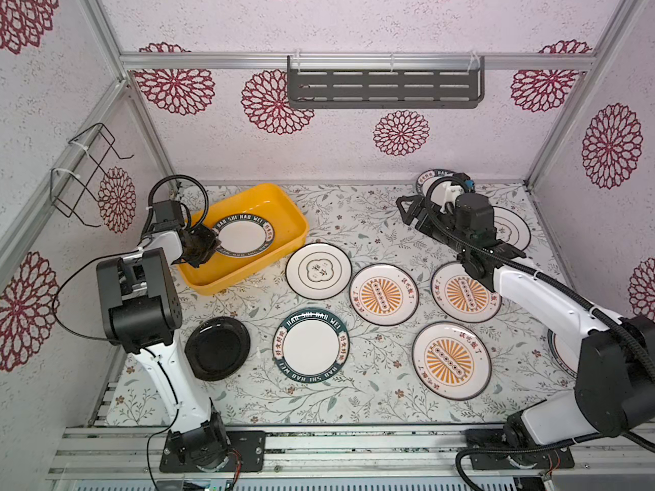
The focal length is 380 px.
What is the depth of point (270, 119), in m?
1.111
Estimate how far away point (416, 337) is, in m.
0.896
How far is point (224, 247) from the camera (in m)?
1.035
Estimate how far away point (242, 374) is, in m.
0.854
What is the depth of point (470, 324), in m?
0.931
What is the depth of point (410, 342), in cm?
89.7
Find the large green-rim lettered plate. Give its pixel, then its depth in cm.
(311, 345), 88.9 cm
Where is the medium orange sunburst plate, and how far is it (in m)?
(384, 295), 0.977 m
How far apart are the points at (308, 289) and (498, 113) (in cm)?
74.5
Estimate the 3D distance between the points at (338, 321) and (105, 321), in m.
0.518
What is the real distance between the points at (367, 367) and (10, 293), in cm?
70.0
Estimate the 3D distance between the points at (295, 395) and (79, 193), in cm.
61.9
